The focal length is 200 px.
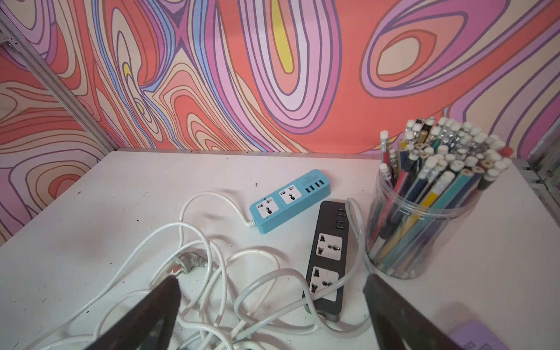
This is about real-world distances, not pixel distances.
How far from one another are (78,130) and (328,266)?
35.26 inches

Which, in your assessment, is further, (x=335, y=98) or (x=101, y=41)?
(x=101, y=41)

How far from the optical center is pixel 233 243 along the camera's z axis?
0.369 metres

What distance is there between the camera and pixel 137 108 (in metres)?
0.615

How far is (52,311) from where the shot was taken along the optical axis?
13.83 inches

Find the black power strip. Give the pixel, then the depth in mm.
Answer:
[329,257], 281 mm

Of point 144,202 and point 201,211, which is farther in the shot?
point 144,202

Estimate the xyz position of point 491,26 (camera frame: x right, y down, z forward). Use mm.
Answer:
(318, -199, 282)

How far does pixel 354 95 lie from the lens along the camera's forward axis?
40.7 centimetres

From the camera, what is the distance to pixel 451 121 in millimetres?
185

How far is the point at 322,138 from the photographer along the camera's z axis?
498 millimetres

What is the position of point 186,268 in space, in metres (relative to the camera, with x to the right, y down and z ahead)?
(-0.144, 0.149, 0.335)

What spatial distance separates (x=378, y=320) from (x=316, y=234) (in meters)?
0.228

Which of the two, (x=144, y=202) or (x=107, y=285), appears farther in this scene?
(x=144, y=202)

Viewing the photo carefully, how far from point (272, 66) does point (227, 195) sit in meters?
0.287

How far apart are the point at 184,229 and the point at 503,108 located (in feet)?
2.057

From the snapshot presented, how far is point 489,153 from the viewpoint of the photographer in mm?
157

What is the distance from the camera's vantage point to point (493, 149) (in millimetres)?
162
